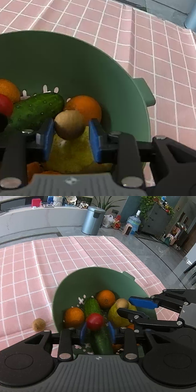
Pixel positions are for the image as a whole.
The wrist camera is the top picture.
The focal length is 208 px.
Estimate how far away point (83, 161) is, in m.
0.156
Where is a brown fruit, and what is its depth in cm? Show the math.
Pixel: (69, 124)
Edge pixels: (62, 111), (76, 138)
Apparent span = √((76 − 62)² + (138 − 111)²) = 30 px
Real span ≈ 2.3 cm
Depth = focal length × real span / apparent span = 208 × 2.3 / 30 = 15.9 cm
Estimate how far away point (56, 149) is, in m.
0.165
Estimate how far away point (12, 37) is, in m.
0.212
